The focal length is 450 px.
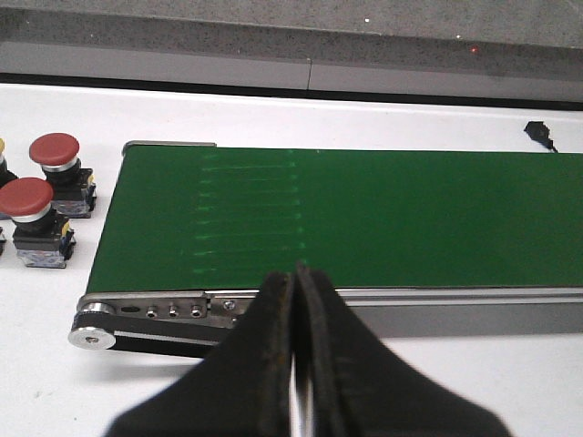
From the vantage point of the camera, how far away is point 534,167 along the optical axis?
417 mm

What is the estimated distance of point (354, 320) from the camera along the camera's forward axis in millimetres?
89

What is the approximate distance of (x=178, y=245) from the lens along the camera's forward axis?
0.32 meters

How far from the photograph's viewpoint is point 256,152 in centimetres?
39.9

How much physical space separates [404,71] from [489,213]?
26.2 cm

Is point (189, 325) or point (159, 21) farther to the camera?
point (159, 21)

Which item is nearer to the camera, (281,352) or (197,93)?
(281,352)

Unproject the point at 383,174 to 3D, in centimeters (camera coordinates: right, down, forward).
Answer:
(8.1, -2.1, 39.4)

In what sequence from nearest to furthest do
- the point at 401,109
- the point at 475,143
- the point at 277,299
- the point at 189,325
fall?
the point at 277,299 < the point at 189,325 < the point at 475,143 < the point at 401,109

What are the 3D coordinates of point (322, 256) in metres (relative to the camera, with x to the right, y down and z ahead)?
(0.022, 0.042, 0.326)

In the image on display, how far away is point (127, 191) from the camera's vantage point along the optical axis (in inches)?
13.92

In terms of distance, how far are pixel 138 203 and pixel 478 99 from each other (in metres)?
0.48

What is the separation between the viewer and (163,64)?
21.48 inches

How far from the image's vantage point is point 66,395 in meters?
0.31

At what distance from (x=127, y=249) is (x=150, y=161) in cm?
9.3

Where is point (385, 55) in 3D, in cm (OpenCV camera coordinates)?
(11.3, -17.2, 54.2)

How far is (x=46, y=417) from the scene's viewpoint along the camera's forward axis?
11.77 inches

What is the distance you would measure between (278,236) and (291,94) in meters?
0.30

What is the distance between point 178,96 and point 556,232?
1.429 feet

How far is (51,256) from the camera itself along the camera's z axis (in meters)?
0.36

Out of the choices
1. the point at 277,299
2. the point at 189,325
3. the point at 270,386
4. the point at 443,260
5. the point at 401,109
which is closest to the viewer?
the point at 270,386

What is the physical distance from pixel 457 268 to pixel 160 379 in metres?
0.23

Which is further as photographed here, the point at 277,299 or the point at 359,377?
the point at 277,299
